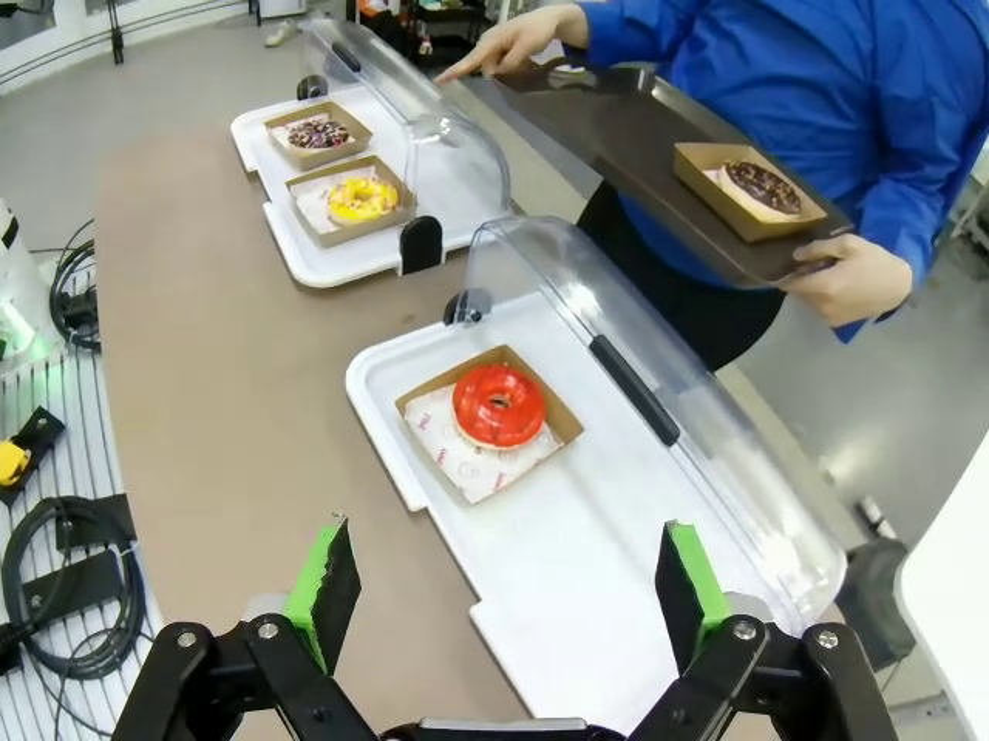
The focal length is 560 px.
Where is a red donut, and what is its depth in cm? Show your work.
Location: (499, 408)
Opposite edges: (455, 406), (544, 406)
Span in pixels = 544 - 455 = 89 px
True span ~ 8.8 cm
Distance = focal length * true span / span in pixels = 560 * 8.8 / 89 = 55.4 cm
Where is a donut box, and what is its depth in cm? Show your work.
Location: (479, 471)
Opposite edges: (432, 458), (541, 381)
Span in pixels = sqrt((541 - 432)**2 + (458 - 381)**2) = 133 px
True span ~ 13.4 cm
Distance = focal length * true span / span in pixels = 560 * 13.4 / 133 = 56.4 cm
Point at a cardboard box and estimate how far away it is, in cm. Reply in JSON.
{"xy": [303, 158], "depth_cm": 74.5}
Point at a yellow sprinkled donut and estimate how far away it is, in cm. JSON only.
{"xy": [362, 199], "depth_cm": 70.0}
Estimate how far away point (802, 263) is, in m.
0.435
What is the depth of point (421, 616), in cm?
44.9
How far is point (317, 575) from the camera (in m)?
0.111
